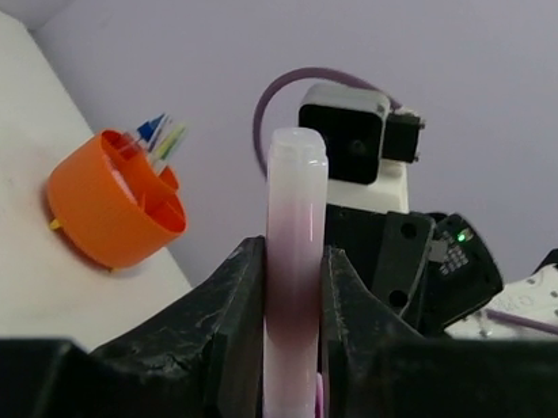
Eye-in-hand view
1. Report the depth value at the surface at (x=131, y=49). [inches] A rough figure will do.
35 in
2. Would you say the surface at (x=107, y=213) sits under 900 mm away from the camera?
yes
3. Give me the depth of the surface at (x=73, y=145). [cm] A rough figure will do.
76 cm
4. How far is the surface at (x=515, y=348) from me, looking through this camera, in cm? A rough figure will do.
3 cm
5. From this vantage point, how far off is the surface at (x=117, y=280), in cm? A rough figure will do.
64 cm
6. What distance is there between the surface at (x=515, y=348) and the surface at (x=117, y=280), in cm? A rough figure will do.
64 cm
